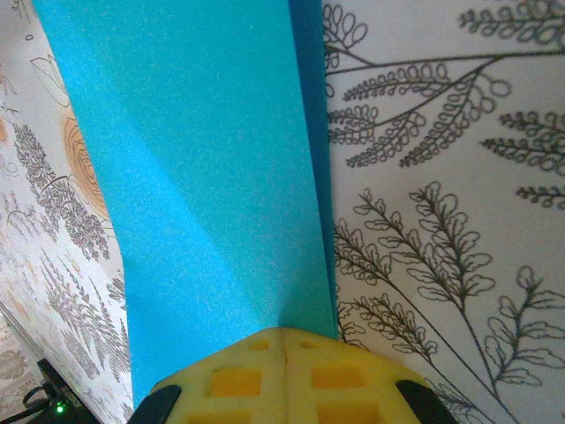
Q1. Need depth of the sheet @ (x=193, y=159) from the camera.
A1. 84 mm

Q2. From this vantage point, how far off is point (x=454, y=392)?
A2. 65 mm

Q3. Estimate depth: point (x=78, y=370).
A3. 339 mm

Q4. Which lies at a shorter distance from the camera: point (x=409, y=350) or point (x=124, y=179)?
A4. Point (x=409, y=350)

Q5. between point (x=347, y=50) and point (x=290, y=306) which is further from camera
A5. Point (x=290, y=306)

Q6. Depth to point (x=136, y=23), please.
A6. 77 mm

